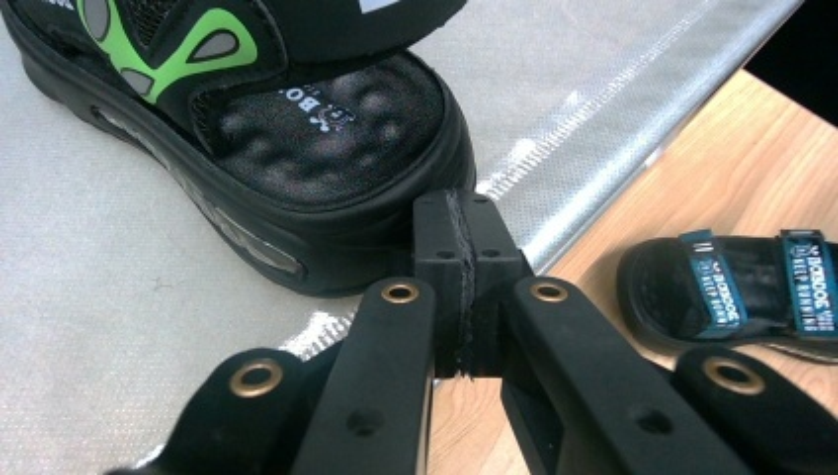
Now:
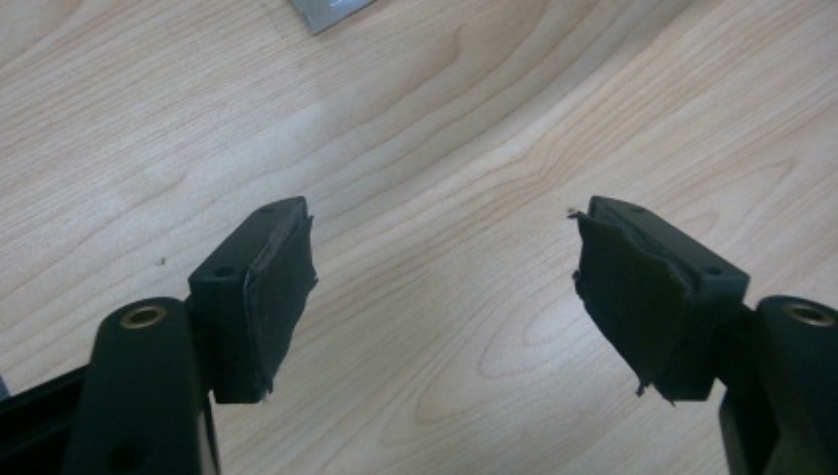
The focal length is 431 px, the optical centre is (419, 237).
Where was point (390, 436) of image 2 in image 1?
out of view
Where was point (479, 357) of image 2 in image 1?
out of view
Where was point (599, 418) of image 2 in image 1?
out of view
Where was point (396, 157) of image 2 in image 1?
out of view
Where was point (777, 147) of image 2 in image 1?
out of view
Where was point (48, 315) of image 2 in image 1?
out of view
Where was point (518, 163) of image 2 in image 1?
out of view
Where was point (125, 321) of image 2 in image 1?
on the gripper
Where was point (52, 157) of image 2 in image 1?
out of view
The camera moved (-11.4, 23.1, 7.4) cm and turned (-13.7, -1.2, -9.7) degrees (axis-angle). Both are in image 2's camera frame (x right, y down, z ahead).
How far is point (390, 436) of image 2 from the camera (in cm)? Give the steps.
In image 1: out of view, so can't triangulate
Estimated depth ≈ 16.0 cm
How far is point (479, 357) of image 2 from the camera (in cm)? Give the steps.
In image 1: out of view, so can't triangulate
Estimated depth ≈ 16.8 cm
